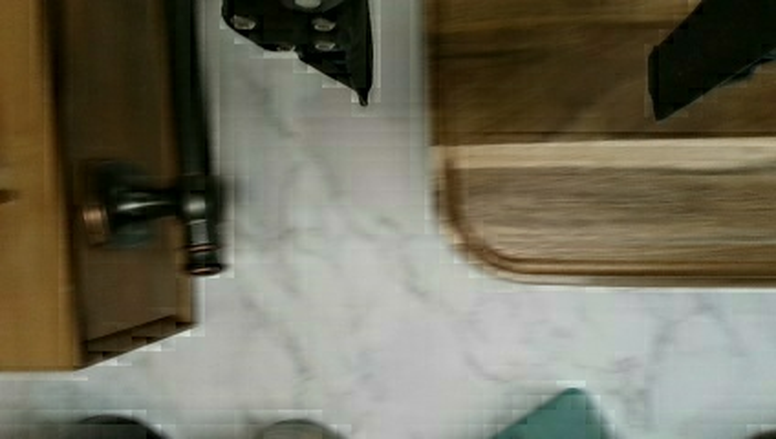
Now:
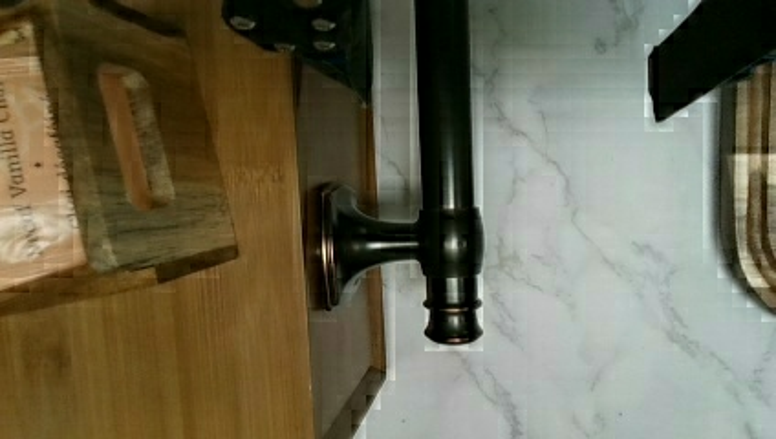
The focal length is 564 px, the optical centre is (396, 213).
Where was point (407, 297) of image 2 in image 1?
hidden
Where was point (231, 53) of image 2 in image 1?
[18, 62]
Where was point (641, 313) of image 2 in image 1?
[386, 270]
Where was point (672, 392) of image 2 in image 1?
[412, 332]
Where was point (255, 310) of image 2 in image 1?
[29, 237]
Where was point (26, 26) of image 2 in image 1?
out of view
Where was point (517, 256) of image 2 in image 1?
[294, 230]
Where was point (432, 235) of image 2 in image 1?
[181, 193]
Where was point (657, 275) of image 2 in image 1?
[396, 240]
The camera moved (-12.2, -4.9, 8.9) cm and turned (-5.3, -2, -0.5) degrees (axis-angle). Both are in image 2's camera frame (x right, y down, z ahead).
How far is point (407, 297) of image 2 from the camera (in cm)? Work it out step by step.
Match in image 1: hidden, so can't triangulate
Estimated depth ~ 31.9 cm
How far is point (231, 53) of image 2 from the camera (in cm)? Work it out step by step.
Match in image 1: (18, 62)
Lens distortion: small
Corrected for the turn = (18, 62) rotated by (5.3, 2, 0.5) degrees = (37, 5)
Disparity in x = 37 - 231 = -194 px
Pixels from centre = 37 - 396 = -359 px
Depth = (focal length * move right - pixels from centre * move ahead) / disparity = (564 * (-12.2) - (-359) * 8.9) / (-194) = (-6880.8 - (-3195.1)) / (-194) = -3685.7 / (-194) = 19.0 cm
